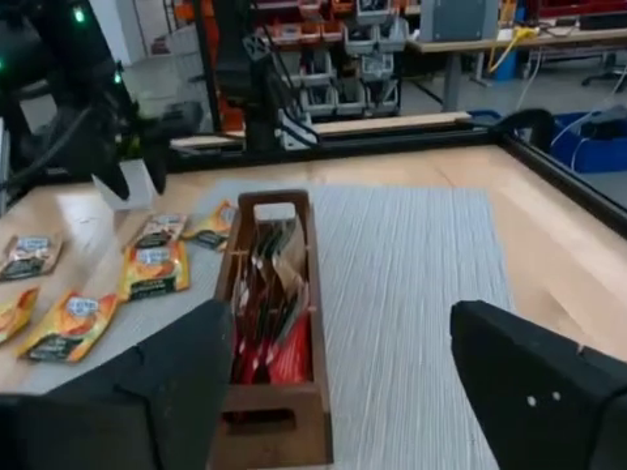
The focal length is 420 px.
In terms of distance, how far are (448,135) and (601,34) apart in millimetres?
1997

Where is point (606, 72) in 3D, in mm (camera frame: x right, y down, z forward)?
(2604, -1445, 3785)

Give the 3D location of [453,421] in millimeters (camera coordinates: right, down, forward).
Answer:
(87, 116, 262)

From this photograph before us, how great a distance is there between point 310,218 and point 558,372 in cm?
31.2

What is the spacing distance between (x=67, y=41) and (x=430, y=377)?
0.393 metres

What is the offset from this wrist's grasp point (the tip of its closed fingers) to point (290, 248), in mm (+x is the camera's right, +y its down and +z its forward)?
(-25, -9, 202)

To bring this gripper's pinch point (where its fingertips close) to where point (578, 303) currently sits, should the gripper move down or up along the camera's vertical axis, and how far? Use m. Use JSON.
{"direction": "down", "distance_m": 0.037}

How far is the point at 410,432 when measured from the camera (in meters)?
0.257

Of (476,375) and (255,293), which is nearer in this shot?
(476,375)

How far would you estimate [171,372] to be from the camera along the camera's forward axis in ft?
0.213

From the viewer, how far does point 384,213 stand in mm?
494

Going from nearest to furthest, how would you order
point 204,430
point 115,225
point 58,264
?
point 204,430 < point 58,264 < point 115,225

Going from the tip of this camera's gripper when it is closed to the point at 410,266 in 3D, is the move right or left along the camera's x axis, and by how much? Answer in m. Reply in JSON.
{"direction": "right", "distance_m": 0.084}

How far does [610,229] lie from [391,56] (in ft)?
5.864

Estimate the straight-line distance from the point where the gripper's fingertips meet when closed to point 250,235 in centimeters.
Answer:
30.1

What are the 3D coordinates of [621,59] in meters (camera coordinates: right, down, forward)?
(2.824, -1.614, 3.916)

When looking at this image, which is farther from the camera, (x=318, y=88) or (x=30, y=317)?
(x=318, y=88)

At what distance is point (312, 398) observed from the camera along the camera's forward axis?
205mm

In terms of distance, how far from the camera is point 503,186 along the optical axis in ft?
1.760

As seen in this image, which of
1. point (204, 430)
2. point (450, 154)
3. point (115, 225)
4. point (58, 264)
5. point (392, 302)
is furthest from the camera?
point (450, 154)

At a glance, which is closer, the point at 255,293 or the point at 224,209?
the point at 255,293

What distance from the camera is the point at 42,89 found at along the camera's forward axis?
1.188 ft

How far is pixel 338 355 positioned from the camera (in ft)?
1.026

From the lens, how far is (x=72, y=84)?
36.6 cm

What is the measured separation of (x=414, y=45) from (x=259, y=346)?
81.22 inches

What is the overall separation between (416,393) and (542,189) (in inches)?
13.99

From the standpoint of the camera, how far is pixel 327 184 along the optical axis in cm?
57.2
